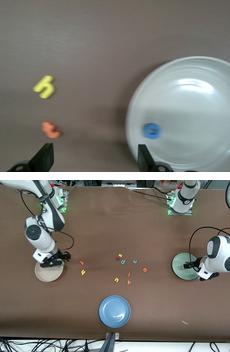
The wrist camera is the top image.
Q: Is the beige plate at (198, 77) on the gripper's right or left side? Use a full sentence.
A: Horizontally, the beige plate at (198, 77) is offset from the gripper to the right.
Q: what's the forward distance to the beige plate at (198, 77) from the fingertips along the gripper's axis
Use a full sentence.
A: Along the tool axis, the beige plate at (198, 77) sits beyond the tool tip by 7.4 centimeters.
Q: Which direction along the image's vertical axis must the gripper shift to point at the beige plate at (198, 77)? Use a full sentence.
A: To point straight at the beige plate at (198, 77), the robot's hand shifts in its camera picture up.
